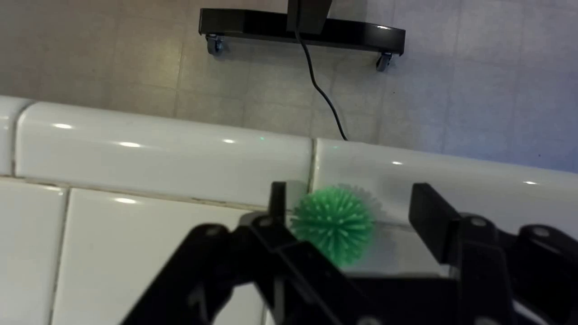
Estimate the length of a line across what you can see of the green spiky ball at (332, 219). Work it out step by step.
True span ≈ 3.7 cm
Endpoints: (302, 198), (367, 245)
Span in pixels = √((367 - 302)² + (245 - 198)²) = 80 px
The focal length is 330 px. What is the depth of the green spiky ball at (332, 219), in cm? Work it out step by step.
Distance = focal length × true span / span in pixels = 330 × 3.7 / 80 = 15.3 cm
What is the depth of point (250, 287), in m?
0.18
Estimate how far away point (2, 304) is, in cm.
17.5
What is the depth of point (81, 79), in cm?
104.8
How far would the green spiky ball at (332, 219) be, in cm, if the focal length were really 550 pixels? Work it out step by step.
Distance = focal length × true span / span in pixels = 550 × 3.7 / 80 = 25.4 cm
